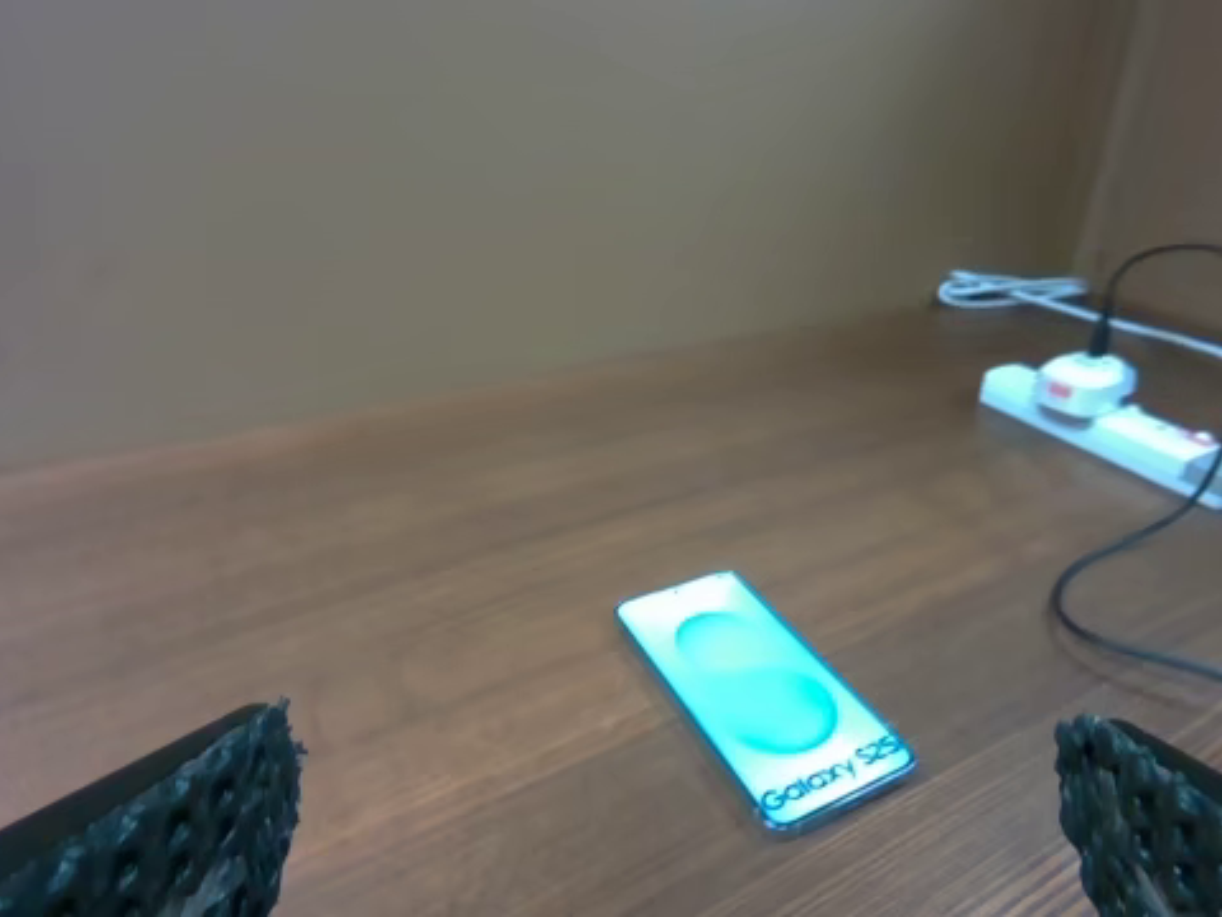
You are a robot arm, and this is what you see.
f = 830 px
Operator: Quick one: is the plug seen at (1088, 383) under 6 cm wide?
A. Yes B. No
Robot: A. Yes
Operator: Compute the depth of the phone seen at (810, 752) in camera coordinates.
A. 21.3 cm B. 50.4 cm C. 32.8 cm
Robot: C. 32.8 cm
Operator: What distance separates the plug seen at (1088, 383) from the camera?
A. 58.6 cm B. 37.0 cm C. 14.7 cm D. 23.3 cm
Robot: A. 58.6 cm
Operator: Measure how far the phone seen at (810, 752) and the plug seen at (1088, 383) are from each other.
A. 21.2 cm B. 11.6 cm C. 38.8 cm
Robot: C. 38.8 cm
